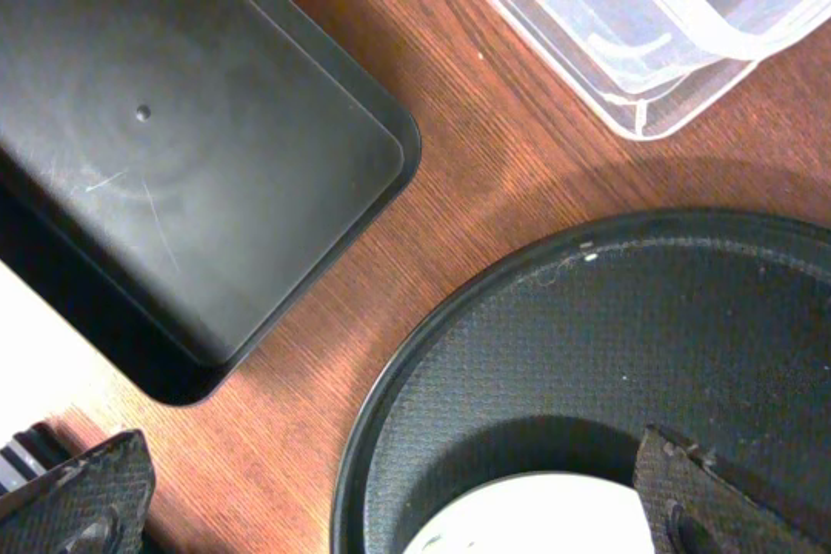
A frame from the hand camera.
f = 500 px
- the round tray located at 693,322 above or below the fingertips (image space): above
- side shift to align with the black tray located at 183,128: left: 12 centimeters
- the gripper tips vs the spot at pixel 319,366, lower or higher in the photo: lower
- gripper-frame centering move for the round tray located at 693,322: right: 16 centimeters and down: 6 centimeters
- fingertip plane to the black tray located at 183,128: 21 centimeters
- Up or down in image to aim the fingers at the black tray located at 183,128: up
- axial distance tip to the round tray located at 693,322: 16 centimeters
